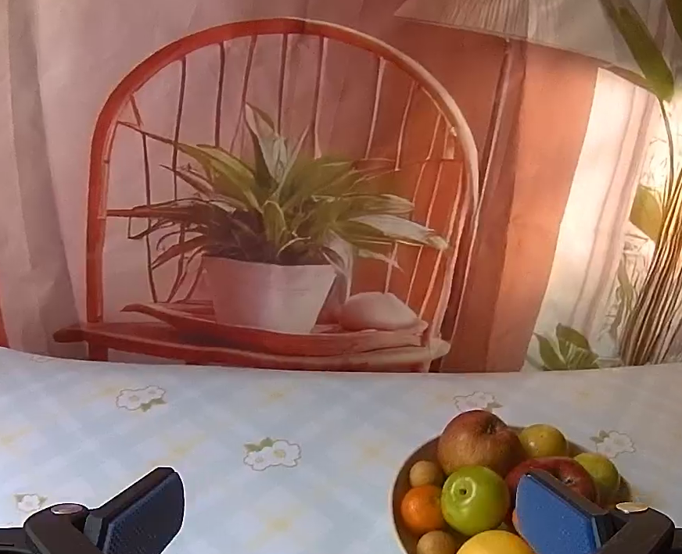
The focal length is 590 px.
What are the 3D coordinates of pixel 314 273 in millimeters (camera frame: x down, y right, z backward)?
(-4, -28, -620)

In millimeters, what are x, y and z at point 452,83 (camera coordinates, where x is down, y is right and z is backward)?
(-192, 108, -547)

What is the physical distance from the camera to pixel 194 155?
0.556m

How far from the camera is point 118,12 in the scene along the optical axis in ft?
1.579

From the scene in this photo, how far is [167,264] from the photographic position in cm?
60.8

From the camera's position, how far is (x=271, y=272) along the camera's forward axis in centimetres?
61.7

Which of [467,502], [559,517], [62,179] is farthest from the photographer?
[62,179]

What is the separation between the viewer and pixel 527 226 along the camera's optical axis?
0.633 metres

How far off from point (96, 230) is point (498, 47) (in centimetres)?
44.9

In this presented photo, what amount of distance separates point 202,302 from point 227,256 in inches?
2.50

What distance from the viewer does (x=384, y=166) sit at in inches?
22.73

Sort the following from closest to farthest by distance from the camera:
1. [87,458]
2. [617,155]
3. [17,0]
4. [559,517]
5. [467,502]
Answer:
[559,517] < [467,502] < [87,458] < [17,0] < [617,155]

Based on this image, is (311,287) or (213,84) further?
(311,287)

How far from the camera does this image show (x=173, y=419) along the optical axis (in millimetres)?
470

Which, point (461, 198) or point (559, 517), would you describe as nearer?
point (559, 517)

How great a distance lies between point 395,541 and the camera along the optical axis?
373 mm

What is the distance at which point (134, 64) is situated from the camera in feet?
1.661

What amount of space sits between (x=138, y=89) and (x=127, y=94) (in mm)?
11

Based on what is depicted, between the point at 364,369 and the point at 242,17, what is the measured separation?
16.03 inches

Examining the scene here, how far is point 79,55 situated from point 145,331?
315mm

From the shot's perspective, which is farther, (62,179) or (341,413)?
(62,179)

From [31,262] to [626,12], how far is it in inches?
27.23

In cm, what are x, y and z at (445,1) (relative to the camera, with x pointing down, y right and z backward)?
(-26.5, 9.7, -50.8)
